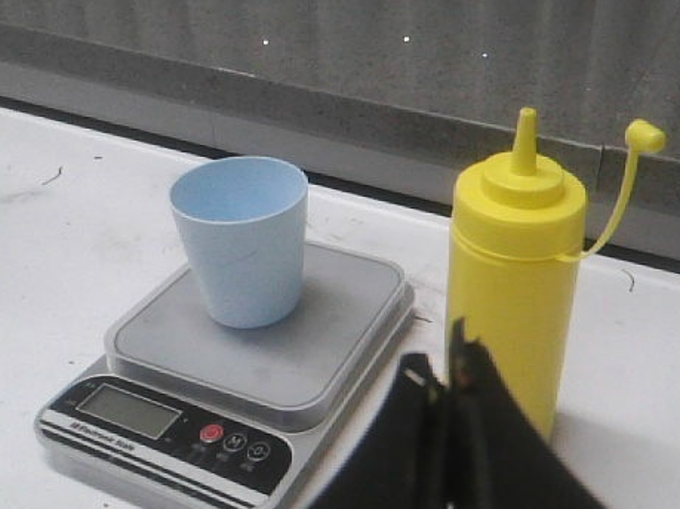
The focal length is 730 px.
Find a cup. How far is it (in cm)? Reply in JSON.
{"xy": [237, 207], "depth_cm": 43.5}
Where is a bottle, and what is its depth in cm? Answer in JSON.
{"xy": [517, 222], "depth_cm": 30.4}
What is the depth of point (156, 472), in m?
0.362
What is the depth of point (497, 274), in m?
0.308
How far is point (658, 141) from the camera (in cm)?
23.9
